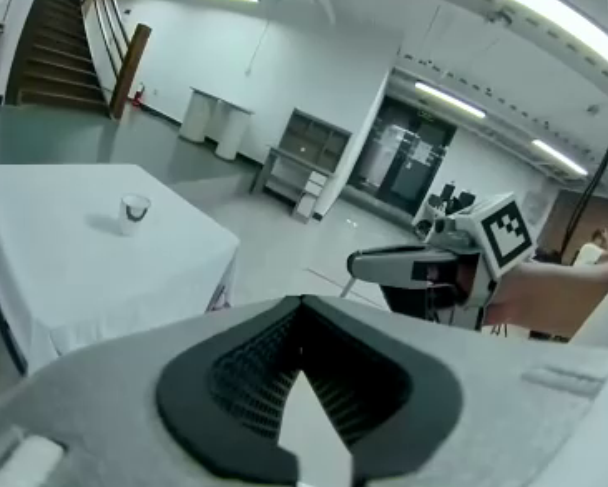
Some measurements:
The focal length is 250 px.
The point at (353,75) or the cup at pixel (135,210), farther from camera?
the point at (353,75)
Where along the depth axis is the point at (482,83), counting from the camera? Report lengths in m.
2.77 m
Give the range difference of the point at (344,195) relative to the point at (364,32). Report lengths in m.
2.16 m
